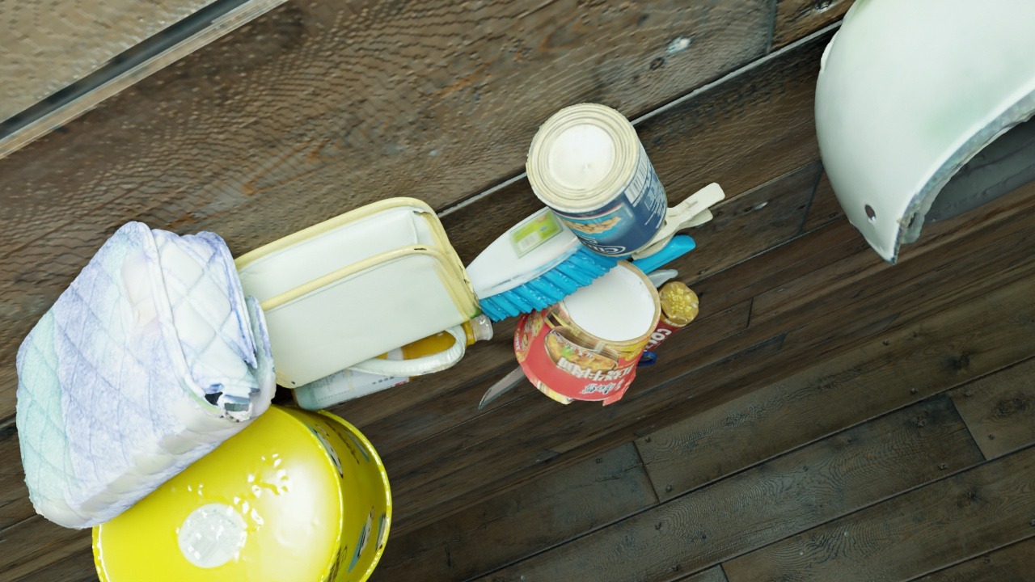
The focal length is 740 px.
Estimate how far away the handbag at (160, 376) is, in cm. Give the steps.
Edges: (126, 223), (126, 509)
Actual span ~ 17.8 cm
Span in the image = 509 - 223 = 286 px
Distance from the camera = focal length * actual span / span in the image = 740 * 17.8 / 286 = 46.1 cm
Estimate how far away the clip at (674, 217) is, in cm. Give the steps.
Edges: (631, 253), (724, 196)
Actual span ~ 10.3 cm
Span in the image = sqrt((724 - 631)**2 + (253 - 196)**2) = 109 px
Distance from the camera = focal length * actual span / span in the image = 740 * 10.3 / 109 = 69.9 cm
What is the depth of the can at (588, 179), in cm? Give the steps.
Edges: (542, 123), (654, 236)
Actual span ~ 11.1 cm
Span in the image = sqrt((654 - 542)**2 + (236 - 123)**2) = 159 px
Distance from the camera = focal length * actual span / span in the image = 740 * 11.1 / 159 = 51.7 cm
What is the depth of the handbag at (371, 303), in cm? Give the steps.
Edges: (266, 327), (458, 255)
Actual span ~ 15.3 cm
Span in the image = sqrt((458 - 266)**2 + (327 - 255)**2) = 205 px
Distance from the camera = focal length * actual span / span in the image = 740 * 15.3 / 205 = 55.2 cm
